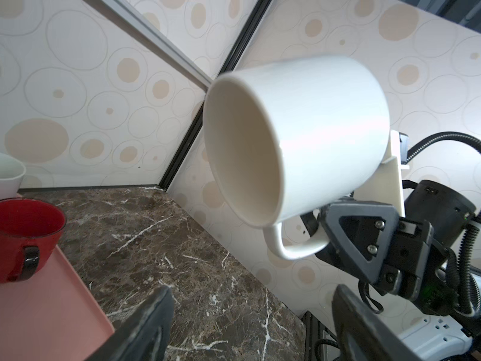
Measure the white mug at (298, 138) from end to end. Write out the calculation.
Actual span ≈ 12.5 cm
Opposite edges: (282, 61), (322, 248)
Span in the image = sqrt((322 - 282)^2 + (248 - 61)^2) = 191 px
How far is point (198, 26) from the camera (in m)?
0.592
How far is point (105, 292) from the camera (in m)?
0.367
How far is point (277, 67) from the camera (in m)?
0.101
